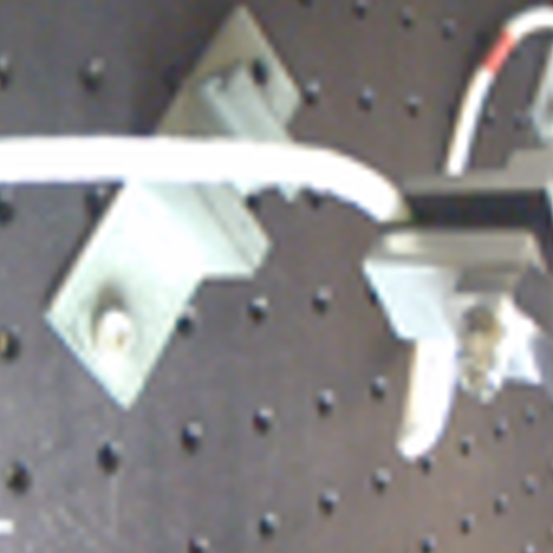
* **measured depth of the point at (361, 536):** 218 millimeters
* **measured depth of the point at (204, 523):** 182 millimeters
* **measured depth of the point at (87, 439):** 162 millimeters
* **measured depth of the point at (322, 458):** 208 millimeters
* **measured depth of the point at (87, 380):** 163 millimeters
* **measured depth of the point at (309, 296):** 207 millimeters
